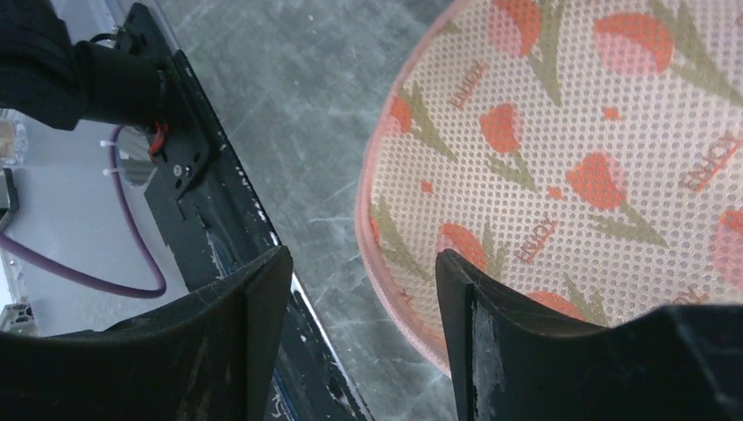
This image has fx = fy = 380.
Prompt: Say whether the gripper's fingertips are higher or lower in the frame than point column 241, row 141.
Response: Lower.

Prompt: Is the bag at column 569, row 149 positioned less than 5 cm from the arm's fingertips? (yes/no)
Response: No.

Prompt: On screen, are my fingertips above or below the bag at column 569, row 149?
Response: Below.

